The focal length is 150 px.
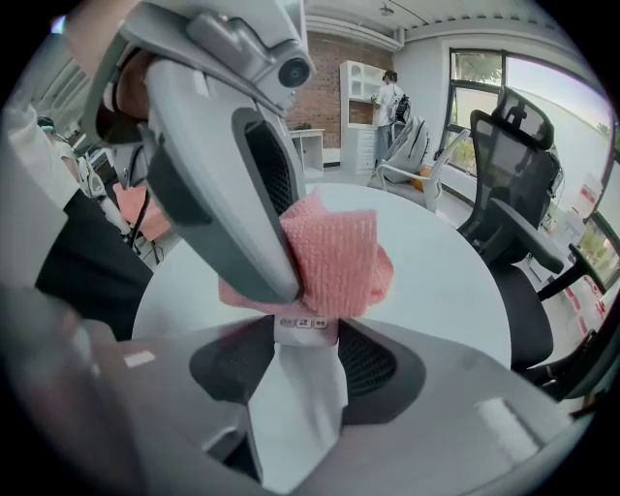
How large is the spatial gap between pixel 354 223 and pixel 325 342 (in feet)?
0.231

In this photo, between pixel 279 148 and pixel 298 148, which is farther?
pixel 298 148

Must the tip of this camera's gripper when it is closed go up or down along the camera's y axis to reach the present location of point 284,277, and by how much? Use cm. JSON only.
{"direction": "up", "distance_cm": 3.7}

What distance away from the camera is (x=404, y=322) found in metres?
0.111

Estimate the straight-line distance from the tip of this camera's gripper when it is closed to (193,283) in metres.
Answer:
0.154

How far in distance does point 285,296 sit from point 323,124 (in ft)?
10.315

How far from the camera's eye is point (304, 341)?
7.8 cm

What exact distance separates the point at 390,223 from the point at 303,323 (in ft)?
0.662

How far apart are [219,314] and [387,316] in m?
0.167

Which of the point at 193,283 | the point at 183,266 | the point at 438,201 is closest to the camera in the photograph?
the point at 193,283

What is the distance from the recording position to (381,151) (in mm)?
2126

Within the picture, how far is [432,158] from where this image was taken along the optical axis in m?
2.120

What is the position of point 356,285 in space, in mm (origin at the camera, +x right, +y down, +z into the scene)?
(24, 21, 70)

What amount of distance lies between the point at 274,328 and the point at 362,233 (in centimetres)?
7.9

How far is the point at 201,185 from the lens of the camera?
3.9cm

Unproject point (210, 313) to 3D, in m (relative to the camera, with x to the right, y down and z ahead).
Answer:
(-0.105, 0.075, 0.131)

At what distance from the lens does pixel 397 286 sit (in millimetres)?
138

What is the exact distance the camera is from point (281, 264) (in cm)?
6.6

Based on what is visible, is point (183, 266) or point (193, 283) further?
point (183, 266)

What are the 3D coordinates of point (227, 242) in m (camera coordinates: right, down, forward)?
(-0.030, 0.000, 0.050)

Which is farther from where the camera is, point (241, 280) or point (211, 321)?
point (211, 321)

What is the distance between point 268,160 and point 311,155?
8.704 ft

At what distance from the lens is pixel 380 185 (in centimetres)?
88.7

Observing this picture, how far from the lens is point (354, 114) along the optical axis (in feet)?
7.100

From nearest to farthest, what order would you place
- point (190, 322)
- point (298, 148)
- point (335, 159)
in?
point (190, 322) → point (298, 148) → point (335, 159)

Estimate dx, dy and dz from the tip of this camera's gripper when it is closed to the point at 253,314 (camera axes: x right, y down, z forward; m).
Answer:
(-0.048, 0.017, 0.024)

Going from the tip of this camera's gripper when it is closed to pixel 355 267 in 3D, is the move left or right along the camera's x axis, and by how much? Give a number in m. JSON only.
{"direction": "right", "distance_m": 0.029}
